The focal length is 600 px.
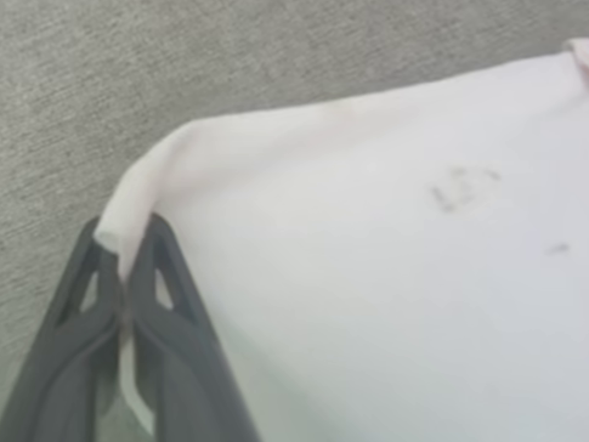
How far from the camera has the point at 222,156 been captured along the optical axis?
12.9cm

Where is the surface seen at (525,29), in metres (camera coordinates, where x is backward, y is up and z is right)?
(-0.167, 0.050, 0.058)

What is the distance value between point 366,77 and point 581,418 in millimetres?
86

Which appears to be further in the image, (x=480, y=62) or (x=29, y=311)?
(x=480, y=62)

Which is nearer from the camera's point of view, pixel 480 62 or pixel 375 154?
pixel 375 154

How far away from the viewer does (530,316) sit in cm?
13.5

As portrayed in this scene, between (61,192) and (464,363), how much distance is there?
94 millimetres

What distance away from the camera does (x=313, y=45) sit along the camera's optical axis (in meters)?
0.157

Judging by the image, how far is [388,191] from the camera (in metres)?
0.134

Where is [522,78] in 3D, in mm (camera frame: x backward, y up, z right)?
(-154, 34, 53)

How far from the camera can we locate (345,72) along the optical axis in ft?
0.510

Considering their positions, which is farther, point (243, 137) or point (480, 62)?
point (480, 62)

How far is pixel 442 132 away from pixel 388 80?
0.074 ft

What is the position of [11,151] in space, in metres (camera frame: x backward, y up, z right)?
(-0.136, 0.017, -0.068)

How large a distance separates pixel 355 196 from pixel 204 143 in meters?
0.034

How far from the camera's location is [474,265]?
134mm

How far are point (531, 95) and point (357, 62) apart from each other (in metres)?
0.040

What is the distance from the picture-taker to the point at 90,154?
0.454 feet

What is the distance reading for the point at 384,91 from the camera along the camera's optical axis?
0.155 metres

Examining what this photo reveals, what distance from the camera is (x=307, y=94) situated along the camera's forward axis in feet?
0.498

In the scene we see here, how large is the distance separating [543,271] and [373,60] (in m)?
0.063
